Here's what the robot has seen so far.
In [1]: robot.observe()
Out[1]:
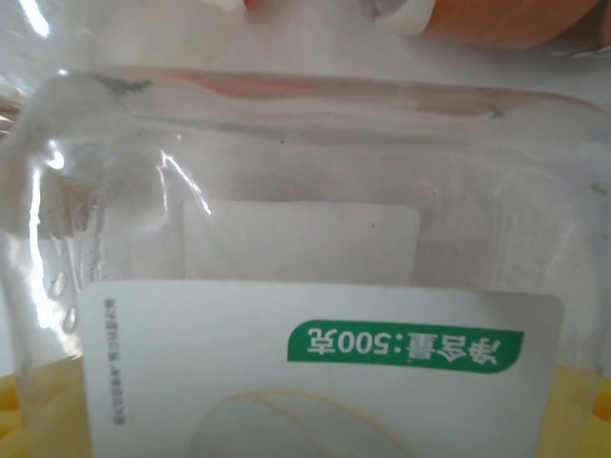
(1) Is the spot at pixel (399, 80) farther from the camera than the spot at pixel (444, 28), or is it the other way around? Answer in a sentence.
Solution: Of the spot at pixel (399, 80) and the spot at pixel (444, 28), the more distant from the viewpoint is the spot at pixel (399, 80).
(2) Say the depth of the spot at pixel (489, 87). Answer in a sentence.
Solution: By my estimate, the spot at pixel (489, 87) is 123 mm from the camera.
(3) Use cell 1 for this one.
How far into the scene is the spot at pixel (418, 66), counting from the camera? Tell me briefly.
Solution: The depth of the spot at pixel (418, 66) is 123 mm.
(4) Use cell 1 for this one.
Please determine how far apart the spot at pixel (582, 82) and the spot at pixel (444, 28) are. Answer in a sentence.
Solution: The direct distance between the spot at pixel (582, 82) and the spot at pixel (444, 28) works out to 76 mm.
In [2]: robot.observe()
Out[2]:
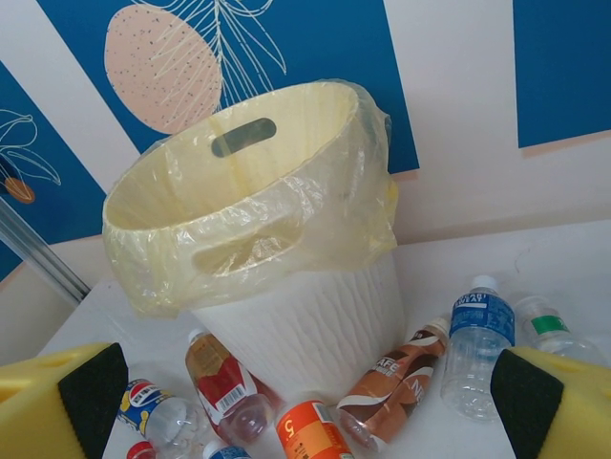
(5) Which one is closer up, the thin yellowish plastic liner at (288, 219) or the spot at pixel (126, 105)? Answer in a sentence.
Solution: Between the thin yellowish plastic liner at (288, 219) and the spot at pixel (126, 105), the one more in the foreground is the thin yellowish plastic liner at (288, 219).
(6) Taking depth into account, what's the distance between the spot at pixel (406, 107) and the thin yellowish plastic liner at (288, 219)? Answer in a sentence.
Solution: Going straight from the spot at pixel (406, 107) to the thin yellowish plastic liner at (288, 219) covers 291 mm.
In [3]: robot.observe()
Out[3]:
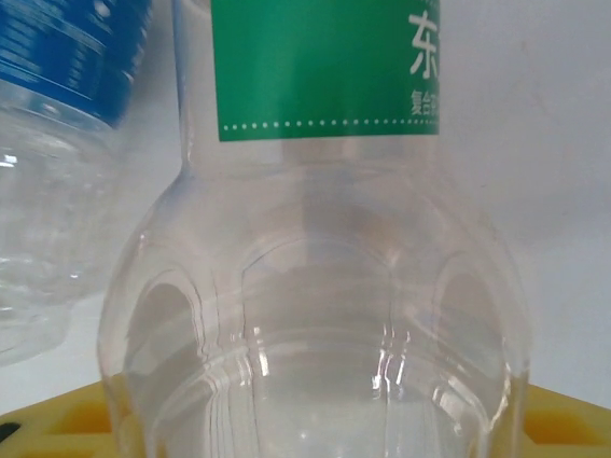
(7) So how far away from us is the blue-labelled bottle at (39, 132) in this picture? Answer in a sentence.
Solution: The blue-labelled bottle at (39, 132) has a depth from the camera of 154 mm.
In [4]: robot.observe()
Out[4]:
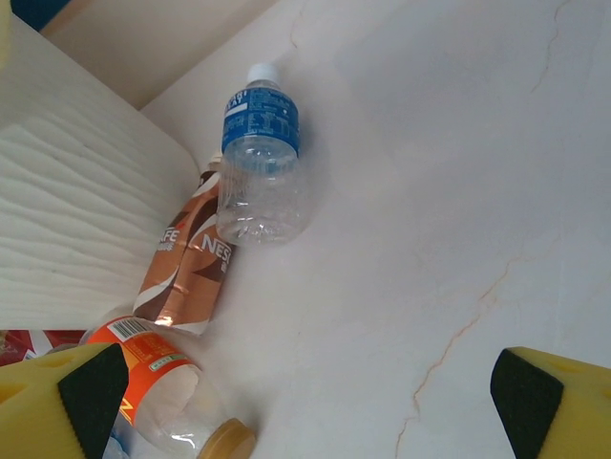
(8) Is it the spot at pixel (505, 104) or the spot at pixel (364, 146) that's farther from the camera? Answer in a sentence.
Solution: As for the spot at pixel (505, 104) and the spot at pixel (364, 146), the farther away is the spot at pixel (364, 146).
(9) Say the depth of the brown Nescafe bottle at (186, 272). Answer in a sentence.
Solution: From the viewpoint of this photo, the brown Nescafe bottle at (186, 272) is 284 mm away.
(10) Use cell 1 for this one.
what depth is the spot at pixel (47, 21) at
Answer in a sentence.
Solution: Relative to the camera, the spot at pixel (47, 21) sits at a depth of 108 mm.
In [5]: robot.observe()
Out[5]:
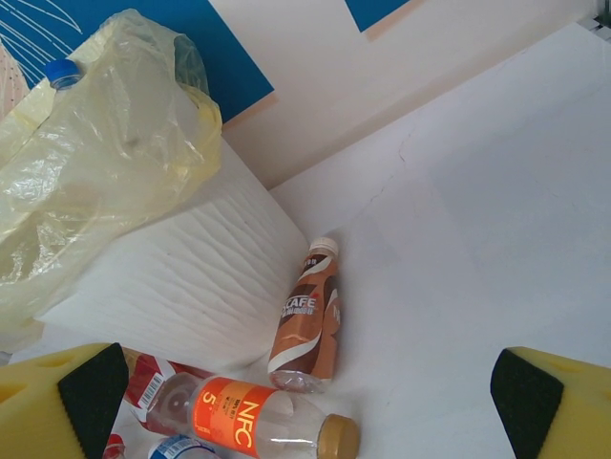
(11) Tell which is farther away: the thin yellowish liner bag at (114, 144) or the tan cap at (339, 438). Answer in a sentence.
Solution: For the thin yellowish liner bag at (114, 144) versus the tan cap at (339, 438), the deeper object is the tan cap.
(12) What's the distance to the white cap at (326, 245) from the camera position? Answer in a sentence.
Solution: From the lens, the white cap at (326, 245) is about 425 mm away.
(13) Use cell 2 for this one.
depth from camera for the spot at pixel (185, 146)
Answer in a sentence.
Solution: The spot at pixel (185, 146) lies at roughly 460 mm from the camera.
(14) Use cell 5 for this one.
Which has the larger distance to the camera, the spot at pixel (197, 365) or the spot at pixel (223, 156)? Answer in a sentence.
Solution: When the spot at pixel (197, 365) and the spot at pixel (223, 156) are compared by camera distance, the farther is the spot at pixel (197, 365).
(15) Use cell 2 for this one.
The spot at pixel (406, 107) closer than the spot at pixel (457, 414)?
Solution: No
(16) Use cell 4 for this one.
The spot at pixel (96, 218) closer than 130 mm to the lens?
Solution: No
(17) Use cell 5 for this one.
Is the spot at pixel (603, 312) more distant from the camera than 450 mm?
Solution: No
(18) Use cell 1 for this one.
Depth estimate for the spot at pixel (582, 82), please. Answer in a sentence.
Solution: The depth at the spot at pixel (582, 82) is 130 mm.
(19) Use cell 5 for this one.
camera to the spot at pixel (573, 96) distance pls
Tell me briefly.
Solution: The depth of the spot at pixel (573, 96) is 383 mm.
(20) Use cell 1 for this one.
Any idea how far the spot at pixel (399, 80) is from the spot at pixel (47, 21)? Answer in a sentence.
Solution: A string stretched from the spot at pixel (399, 80) to the spot at pixel (47, 21) would measure 108 mm.
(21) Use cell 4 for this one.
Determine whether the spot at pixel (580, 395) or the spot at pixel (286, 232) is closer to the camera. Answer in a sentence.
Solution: Looking at the spot at pixel (580, 395) and the spot at pixel (286, 232), the camera sits closer to the spot at pixel (580, 395).
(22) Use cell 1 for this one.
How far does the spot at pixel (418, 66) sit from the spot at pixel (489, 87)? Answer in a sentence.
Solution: Taking depth into account, the spot at pixel (489, 87) and the spot at pixel (418, 66) are 24 mm apart.
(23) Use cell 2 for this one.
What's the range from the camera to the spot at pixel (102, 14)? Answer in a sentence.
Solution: The spot at pixel (102, 14) is at a depth of 475 mm.
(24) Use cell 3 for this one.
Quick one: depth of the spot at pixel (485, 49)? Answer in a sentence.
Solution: Measured from the camera, the spot at pixel (485, 49) is 148 mm away.
